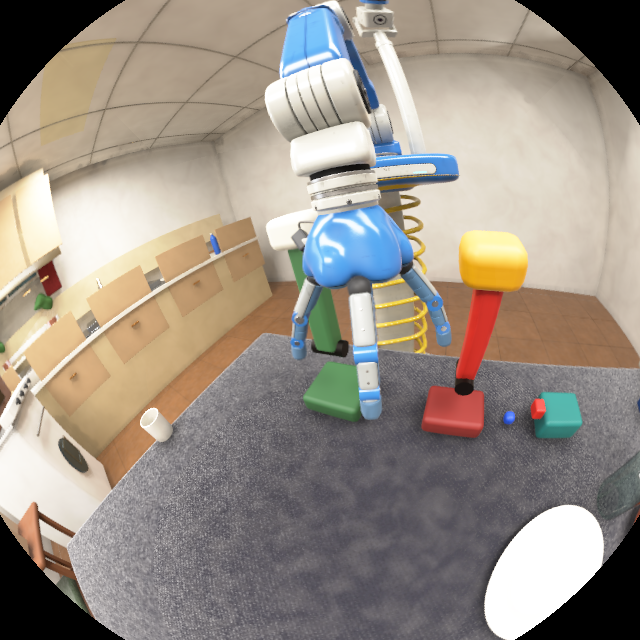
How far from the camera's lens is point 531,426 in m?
0.293

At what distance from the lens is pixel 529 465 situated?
0.231 m

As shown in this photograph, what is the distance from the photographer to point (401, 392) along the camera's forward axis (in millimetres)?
501

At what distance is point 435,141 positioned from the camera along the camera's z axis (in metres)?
1.586

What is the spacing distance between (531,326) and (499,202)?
1.301 meters

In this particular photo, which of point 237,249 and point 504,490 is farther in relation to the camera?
point 237,249

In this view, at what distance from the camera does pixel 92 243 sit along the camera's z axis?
60.56 inches

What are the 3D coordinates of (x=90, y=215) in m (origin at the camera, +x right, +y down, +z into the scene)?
(-2.660, -1.211, 1.426)

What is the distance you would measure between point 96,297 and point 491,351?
3224 mm

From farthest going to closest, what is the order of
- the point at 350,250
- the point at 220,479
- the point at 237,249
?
the point at 237,249 → the point at 220,479 → the point at 350,250

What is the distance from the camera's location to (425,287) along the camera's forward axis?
19.5cm

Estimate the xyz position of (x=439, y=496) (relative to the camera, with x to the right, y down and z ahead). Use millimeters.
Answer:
(209, 309, 270)

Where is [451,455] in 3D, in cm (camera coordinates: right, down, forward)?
(25.4, 26.2, 32.9)

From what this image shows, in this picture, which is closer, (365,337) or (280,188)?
(365,337)

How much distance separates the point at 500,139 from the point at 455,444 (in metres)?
2.697

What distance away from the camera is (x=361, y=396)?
0.170 m

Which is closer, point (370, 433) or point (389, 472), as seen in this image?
point (389, 472)

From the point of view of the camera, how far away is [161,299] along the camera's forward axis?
1833 mm

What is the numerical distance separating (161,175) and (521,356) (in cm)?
441.9

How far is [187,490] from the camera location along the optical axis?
0.356 m

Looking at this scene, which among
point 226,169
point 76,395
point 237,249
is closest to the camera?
point 76,395

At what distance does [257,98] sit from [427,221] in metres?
2.586

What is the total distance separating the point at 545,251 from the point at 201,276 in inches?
152.99
